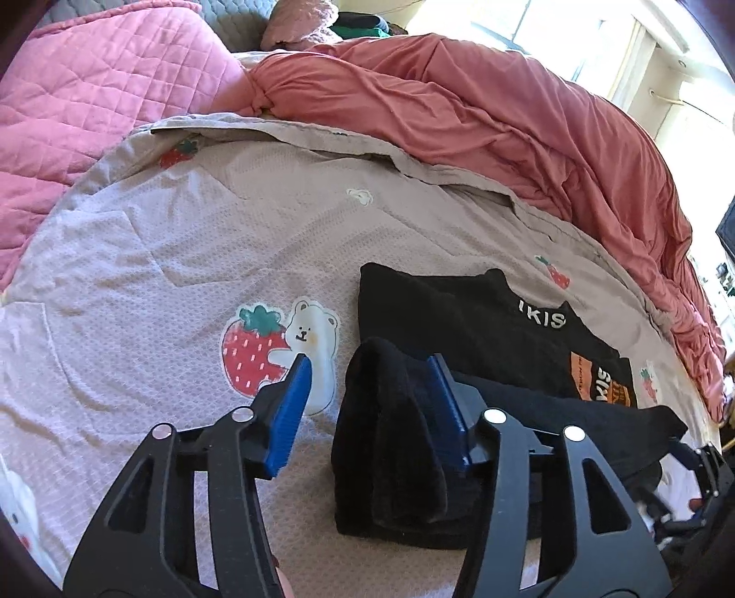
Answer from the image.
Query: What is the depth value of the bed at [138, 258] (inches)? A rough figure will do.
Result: around 7 inches
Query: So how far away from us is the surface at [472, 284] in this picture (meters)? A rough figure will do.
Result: around 0.27 meters
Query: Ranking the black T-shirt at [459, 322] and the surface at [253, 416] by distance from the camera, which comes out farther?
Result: the black T-shirt at [459, 322]
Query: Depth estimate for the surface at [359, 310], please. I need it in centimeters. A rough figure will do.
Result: around 21 centimeters
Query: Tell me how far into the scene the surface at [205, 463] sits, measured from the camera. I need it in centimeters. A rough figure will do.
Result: around 6 centimeters
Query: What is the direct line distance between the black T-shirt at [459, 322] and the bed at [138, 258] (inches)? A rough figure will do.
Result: around 11 inches
